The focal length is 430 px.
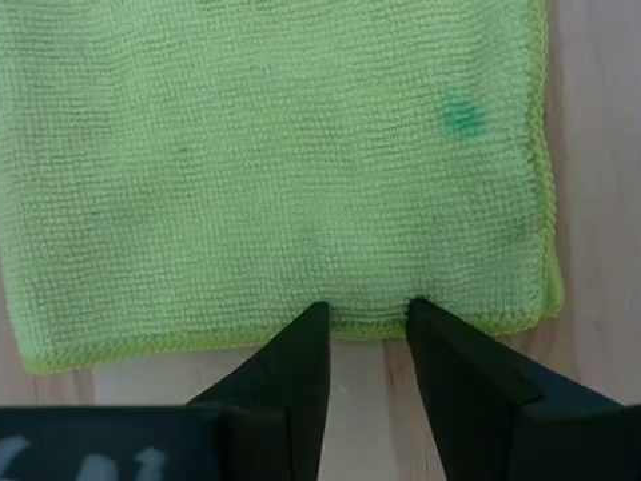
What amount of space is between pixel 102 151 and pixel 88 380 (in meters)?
0.065

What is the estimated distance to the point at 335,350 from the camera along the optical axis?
111 mm

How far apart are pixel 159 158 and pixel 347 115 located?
0.159 feet

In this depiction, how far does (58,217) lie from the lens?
110 mm

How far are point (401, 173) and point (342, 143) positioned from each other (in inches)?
0.62

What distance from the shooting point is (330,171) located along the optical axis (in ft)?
0.345

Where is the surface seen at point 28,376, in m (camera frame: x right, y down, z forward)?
(-0.086, 0.040, 0.127)

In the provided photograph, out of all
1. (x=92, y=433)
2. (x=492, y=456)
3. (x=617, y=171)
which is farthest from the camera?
(x=617, y=171)

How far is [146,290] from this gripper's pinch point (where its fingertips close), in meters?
0.057

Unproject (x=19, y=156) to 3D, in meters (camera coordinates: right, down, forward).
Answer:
(-0.076, -0.021, 0.110)

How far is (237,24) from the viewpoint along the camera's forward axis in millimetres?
107

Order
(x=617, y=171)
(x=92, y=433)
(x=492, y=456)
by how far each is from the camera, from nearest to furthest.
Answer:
1. (x=92, y=433)
2. (x=492, y=456)
3. (x=617, y=171)

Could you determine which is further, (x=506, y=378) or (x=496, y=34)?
(x=496, y=34)

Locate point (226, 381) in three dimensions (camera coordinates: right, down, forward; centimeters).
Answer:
(-1.4, 2.1, 6.5)

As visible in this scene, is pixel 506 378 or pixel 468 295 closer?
pixel 506 378

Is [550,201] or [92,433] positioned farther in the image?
[550,201]

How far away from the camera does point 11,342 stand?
0.417ft

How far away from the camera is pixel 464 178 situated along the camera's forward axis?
0.326 ft

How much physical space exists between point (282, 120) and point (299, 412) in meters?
0.070

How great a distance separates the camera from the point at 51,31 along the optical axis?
11.2cm

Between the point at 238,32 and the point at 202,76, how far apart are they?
0.014 m

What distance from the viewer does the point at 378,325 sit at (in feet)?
0.344

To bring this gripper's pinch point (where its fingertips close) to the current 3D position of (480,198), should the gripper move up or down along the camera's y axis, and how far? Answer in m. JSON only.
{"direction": "up", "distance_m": 0.030}

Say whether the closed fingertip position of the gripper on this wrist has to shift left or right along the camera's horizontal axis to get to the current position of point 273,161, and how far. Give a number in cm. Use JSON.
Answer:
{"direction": "left", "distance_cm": 2.4}

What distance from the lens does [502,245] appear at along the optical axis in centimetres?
9.8

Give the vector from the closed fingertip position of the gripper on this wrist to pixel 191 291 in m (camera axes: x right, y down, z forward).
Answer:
(-0.045, -0.007, 0.001)
